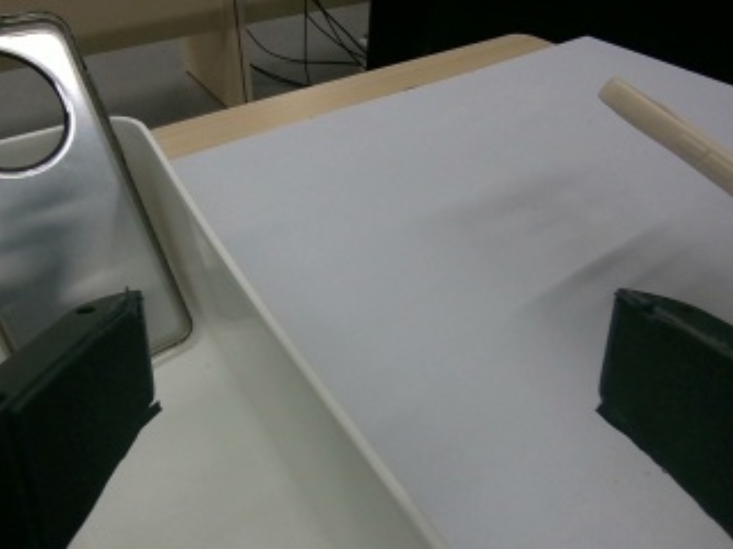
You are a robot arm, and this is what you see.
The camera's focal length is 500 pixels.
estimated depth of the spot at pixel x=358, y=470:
13cm.
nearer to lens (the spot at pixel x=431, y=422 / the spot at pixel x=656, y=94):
The spot at pixel x=431, y=422.
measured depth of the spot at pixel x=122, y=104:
187cm.
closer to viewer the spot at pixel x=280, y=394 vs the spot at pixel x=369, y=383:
The spot at pixel x=280, y=394.
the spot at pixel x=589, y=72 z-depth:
54cm.
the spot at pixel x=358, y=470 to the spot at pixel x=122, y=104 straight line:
211cm.
